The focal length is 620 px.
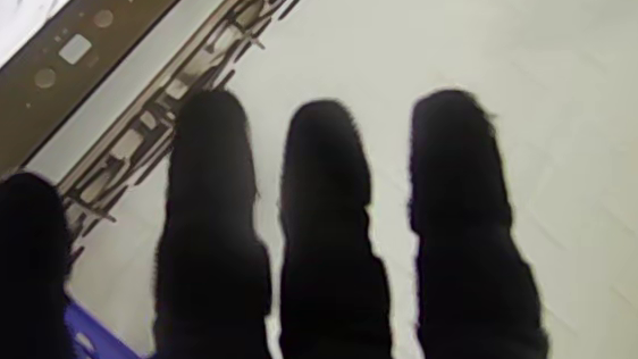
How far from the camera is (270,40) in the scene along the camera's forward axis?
523mm

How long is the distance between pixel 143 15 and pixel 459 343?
1.459 ft

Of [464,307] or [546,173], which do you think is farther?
[546,173]

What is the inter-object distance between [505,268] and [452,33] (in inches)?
19.18

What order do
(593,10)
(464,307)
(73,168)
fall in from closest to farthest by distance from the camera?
(464,307)
(73,168)
(593,10)

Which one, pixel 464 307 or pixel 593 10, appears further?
pixel 593 10

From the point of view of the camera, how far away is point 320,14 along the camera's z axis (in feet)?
1.774

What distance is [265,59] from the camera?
521mm

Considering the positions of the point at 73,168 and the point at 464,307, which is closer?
the point at 464,307

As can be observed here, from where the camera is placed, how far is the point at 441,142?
118 mm

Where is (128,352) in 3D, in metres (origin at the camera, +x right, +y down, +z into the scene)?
(-0.093, 0.084, 0.294)

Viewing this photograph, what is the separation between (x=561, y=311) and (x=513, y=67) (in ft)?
0.692

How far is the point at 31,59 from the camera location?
1.479ft

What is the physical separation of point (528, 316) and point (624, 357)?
511mm

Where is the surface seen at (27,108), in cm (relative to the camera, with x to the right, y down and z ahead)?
(-22.4, -5.5, 44.8)

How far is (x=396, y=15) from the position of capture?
0.557m

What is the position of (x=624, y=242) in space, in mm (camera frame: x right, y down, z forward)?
(255, 52, 565)

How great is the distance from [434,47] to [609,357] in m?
0.295

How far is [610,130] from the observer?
0.578 meters

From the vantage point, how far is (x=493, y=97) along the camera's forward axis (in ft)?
1.844

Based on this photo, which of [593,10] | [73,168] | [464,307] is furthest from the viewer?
[593,10]

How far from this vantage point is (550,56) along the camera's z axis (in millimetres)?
580

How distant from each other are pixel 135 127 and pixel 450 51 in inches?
11.15
